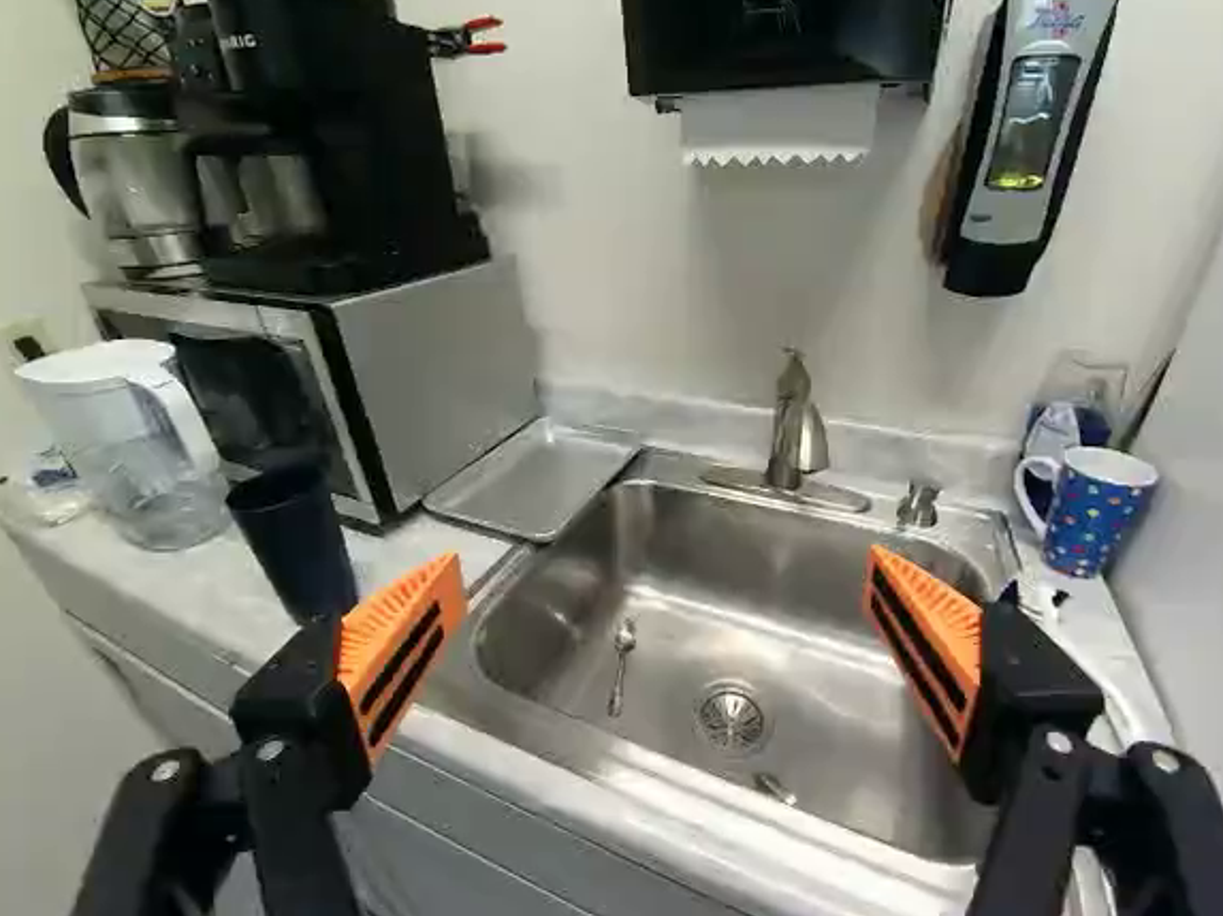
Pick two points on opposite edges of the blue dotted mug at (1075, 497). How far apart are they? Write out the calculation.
Real size ≈ 15.0 cm
Endpoints: (1044, 560), (1101, 446)
Size in the image = √((1101 - 1044)² + (560 - 446)²) = 127 px
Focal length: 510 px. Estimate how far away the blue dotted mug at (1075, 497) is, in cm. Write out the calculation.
Depth = focal length × real size / size in the image = 510 × 15.0 / 127 = 60.2 cm
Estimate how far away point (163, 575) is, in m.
0.63
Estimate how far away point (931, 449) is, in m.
0.74
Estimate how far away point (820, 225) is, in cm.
68.7
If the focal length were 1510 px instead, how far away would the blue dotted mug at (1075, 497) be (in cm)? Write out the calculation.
Depth = focal length × real size / size in the image = 1510 × 15.0 / 127 = 178.3 cm
